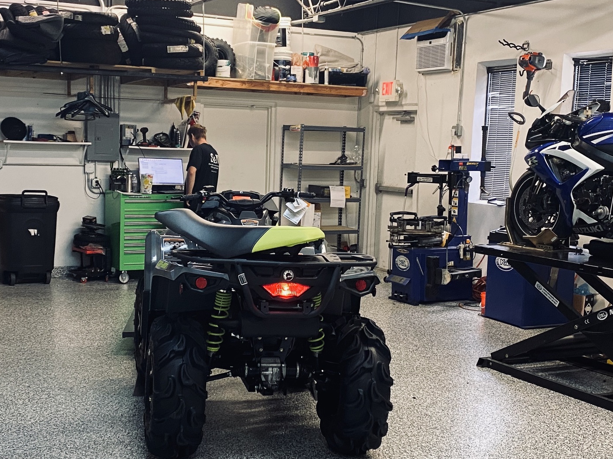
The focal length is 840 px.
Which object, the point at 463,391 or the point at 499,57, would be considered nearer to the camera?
the point at 463,391

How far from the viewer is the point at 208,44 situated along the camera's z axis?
9327mm

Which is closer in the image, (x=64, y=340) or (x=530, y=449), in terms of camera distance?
(x=530, y=449)

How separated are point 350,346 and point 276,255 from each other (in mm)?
531

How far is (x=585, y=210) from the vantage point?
569 centimetres

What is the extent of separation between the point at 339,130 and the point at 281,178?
990 millimetres

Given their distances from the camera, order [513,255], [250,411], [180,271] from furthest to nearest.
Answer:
1. [513,255]
2. [250,411]
3. [180,271]

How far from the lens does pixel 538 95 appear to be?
8.15m

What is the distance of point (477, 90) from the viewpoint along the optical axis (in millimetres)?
9045

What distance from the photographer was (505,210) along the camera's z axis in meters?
6.45

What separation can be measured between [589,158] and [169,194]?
14.3 ft

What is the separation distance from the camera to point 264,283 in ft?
11.4

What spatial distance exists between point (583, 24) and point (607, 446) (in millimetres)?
4663

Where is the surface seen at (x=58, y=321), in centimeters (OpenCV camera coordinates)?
(-196, 73, 651)

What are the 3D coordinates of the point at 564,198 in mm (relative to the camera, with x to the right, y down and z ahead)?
(1754, -211, 5777)

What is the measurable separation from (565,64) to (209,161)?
3607 millimetres

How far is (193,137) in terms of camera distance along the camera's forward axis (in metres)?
8.87

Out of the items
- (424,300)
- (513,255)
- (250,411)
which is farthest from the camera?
(424,300)

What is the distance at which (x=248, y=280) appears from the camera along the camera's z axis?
3.47 m

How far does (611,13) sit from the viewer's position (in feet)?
24.2

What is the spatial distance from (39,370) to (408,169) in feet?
19.8

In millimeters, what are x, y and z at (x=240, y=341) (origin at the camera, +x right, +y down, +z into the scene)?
(-309, 522, 3860)
